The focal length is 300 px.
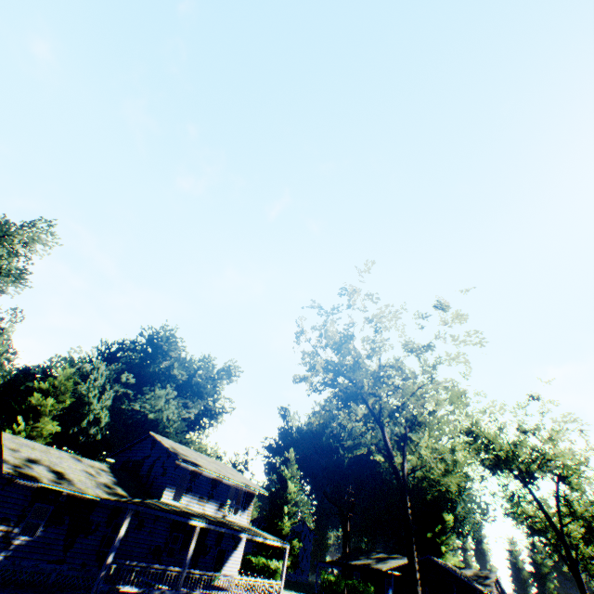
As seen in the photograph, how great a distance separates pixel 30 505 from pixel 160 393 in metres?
22.4

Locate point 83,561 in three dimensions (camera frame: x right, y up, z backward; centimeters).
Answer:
(-1302, -1620, -1816)

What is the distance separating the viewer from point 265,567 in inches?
1645

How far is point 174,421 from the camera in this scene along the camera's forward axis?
121ft

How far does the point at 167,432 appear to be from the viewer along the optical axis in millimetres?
40125

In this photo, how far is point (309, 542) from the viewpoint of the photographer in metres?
67.2

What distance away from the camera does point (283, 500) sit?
51000 millimetres

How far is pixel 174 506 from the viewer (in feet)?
71.7

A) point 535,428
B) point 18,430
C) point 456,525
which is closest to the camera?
point 18,430

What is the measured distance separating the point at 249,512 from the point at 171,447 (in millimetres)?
10456

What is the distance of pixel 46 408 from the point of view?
30.5m

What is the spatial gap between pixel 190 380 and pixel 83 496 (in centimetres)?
2953

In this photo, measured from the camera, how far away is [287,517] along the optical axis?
157 feet

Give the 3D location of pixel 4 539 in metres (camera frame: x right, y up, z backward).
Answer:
(-15.62, -12.95, -15.84)

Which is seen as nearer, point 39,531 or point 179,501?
point 39,531

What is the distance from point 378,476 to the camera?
6012 centimetres

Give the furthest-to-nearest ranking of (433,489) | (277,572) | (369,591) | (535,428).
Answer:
(277,572) > (535,428) > (369,591) > (433,489)

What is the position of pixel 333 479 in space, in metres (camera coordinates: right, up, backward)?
(7.58, -37.71, -61.41)

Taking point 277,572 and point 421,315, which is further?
point 277,572

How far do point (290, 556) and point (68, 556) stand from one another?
40609 mm

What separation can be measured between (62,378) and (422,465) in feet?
118

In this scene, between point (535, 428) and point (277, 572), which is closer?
point (535, 428)

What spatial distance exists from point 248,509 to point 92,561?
13.7m
